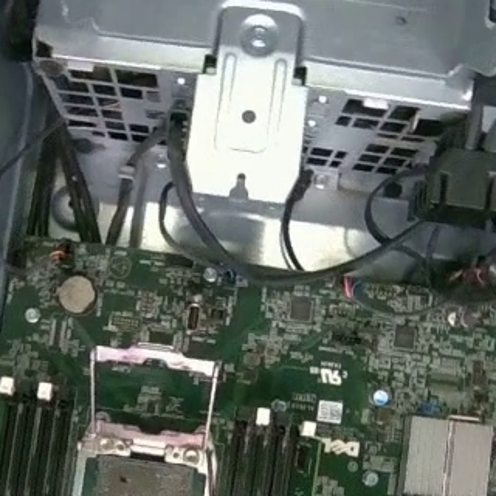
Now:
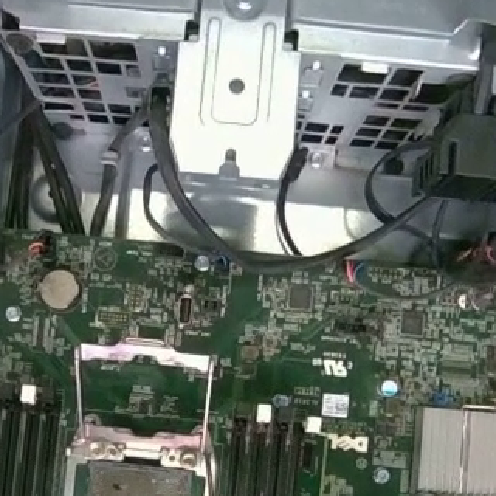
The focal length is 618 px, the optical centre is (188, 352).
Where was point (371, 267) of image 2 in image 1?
[368, 284]
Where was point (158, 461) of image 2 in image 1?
[163, 457]
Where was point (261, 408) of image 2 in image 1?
[260, 412]
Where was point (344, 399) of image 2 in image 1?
[338, 406]
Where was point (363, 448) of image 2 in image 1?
[354, 453]
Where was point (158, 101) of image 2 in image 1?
[176, 126]
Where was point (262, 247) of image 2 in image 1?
[267, 261]
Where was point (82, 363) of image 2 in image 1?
[97, 364]
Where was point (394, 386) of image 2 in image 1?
[385, 396]
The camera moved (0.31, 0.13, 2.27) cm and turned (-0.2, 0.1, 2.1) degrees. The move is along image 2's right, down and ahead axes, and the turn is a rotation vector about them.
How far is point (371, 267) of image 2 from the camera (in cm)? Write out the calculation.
Same point in image 1: (368, 284)
Lens distortion: small
Without the rotation = (368, 284) rotated by (0.2, -0.1, -2.1) degrees = (364, 275)
Shift in y = 275 - 267 = 8 px, too small to triangulate
Estimated depth ≈ 31.6 cm
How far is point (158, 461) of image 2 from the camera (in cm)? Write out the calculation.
Same point in image 1: (163, 457)
Lens distortion: small
Without the rotation = (163, 457) rotated by (0.2, -0.1, -2.1) degrees = (166, 456)
Shift in x = 166 - 158 = 8 px, too small to triangulate
Estimated depth ≈ 30.7 cm
